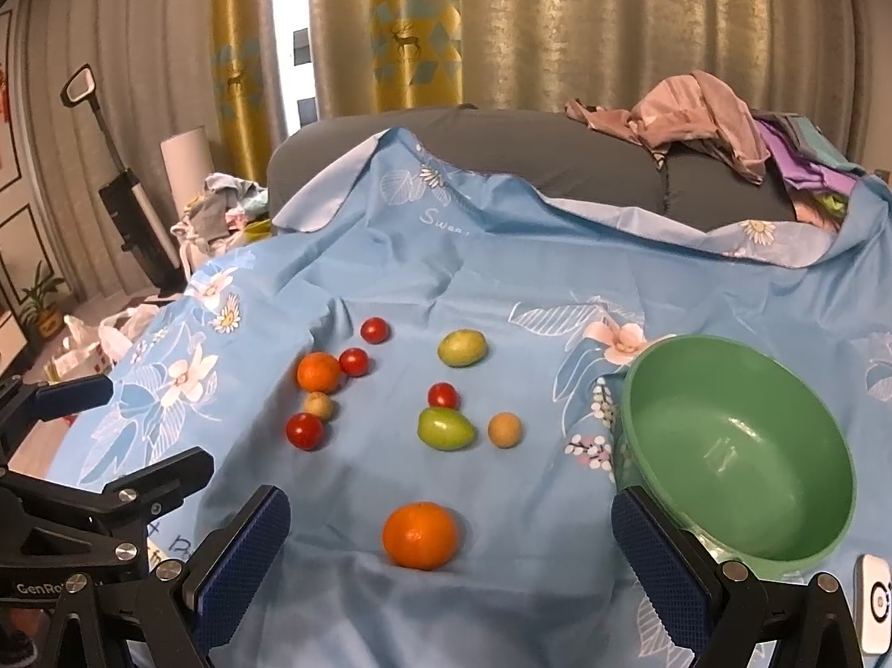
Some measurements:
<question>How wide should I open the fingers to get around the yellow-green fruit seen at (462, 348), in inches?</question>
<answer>It's about 1.9 in across.</answer>
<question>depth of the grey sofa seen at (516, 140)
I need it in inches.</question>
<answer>That's 22.1 in.</answer>
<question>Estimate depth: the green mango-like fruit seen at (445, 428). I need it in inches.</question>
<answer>That's 11.3 in.</answer>
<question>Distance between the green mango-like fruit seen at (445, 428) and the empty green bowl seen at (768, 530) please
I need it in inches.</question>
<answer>They're about 10.9 in apart.</answer>
